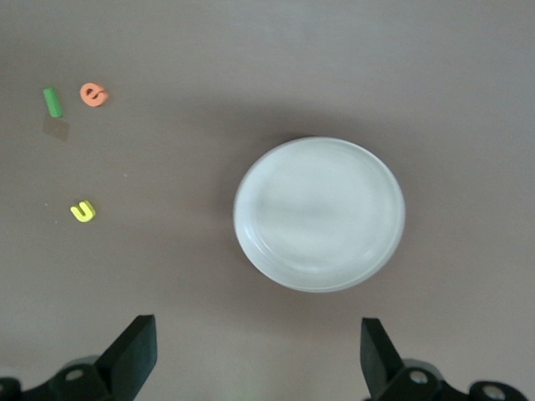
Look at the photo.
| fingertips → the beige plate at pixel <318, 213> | 27.1 cm |
